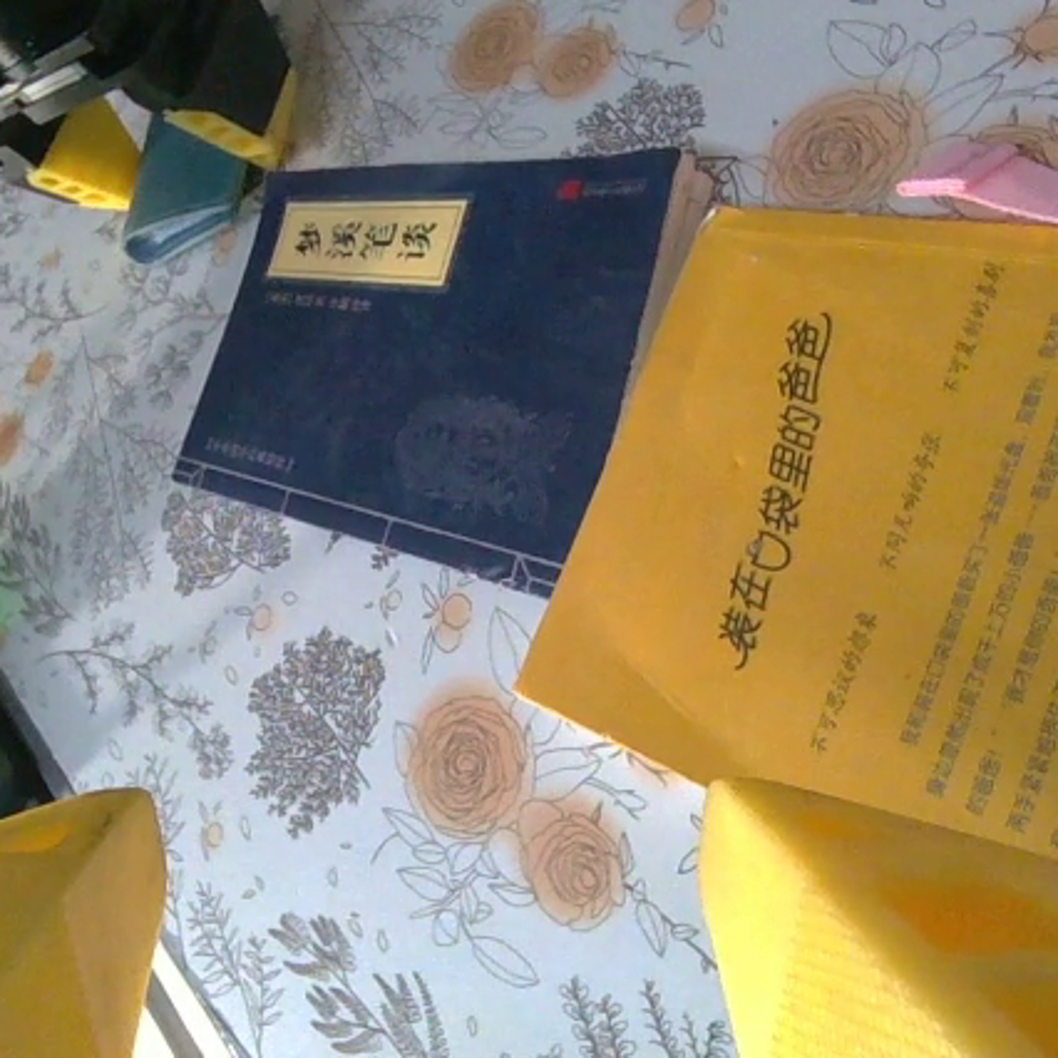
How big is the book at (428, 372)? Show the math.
Real span ≈ 12.9 cm
Edge pixels: (373, 542), (496, 164)
Apparent span = √((496 − 373)² + (542 − 164)²) = 398 px
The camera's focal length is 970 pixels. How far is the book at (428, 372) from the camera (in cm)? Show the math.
Distance = focal length × real span ÷ apparent span = 970 × 12.9 ÷ 398 = 31.4 cm
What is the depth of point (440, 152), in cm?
35.5
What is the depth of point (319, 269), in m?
0.357
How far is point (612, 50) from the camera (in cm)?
32.0
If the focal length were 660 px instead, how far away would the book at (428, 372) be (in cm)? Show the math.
Distance = focal length × real span ÷ apparent span = 660 × 12.9 ÷ 398 = 21.4 cm
